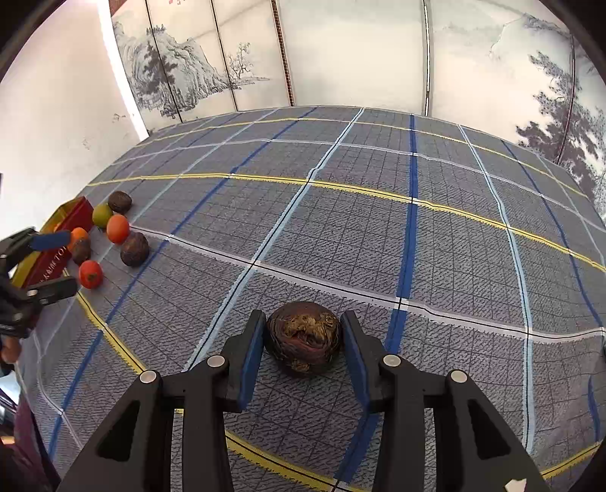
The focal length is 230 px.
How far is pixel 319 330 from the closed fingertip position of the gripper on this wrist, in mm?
29

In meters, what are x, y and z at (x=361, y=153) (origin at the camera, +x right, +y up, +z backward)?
(0.075, 0.130, -0.264)

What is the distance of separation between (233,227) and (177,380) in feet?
0.499

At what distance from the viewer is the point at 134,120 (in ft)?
4.209

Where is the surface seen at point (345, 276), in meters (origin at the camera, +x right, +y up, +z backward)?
(0.029, -0.012, -0.151)

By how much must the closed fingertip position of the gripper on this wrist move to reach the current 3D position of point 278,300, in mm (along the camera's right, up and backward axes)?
(-15, 10, -17)

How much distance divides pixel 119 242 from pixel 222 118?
466 mm

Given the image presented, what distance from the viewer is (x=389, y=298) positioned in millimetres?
136

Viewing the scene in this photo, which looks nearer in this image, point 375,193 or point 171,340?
point 171,340

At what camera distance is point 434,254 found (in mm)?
153

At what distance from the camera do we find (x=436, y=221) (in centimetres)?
17.4

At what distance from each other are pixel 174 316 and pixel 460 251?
21.9 centimetres

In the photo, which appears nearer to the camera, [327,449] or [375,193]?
[327,449]

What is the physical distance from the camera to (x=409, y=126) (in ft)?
1.068

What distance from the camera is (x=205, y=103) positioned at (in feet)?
3.505

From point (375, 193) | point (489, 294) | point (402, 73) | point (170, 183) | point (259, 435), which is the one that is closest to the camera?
point (259, 435)

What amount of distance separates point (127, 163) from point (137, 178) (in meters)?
0.227

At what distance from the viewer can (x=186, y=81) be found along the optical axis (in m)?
0.969

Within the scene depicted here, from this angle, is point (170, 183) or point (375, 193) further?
point (170, 183)

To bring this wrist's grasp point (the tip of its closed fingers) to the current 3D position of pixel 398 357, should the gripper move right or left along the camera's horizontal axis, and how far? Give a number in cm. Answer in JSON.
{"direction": "right", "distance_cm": 3.6}

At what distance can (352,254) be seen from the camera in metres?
0.163

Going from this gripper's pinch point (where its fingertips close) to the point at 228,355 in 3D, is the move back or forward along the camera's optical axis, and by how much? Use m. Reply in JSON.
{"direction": "back", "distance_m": 0.050}

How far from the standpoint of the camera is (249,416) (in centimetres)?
10.1

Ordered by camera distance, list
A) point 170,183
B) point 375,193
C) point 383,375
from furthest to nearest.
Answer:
point 170,183 > point 375,193 > point 383,375

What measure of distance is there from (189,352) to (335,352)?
3.65 inches

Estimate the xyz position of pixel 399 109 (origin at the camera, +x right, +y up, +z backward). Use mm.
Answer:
(331, 501, -621)

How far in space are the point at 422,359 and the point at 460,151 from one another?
1.019 ft
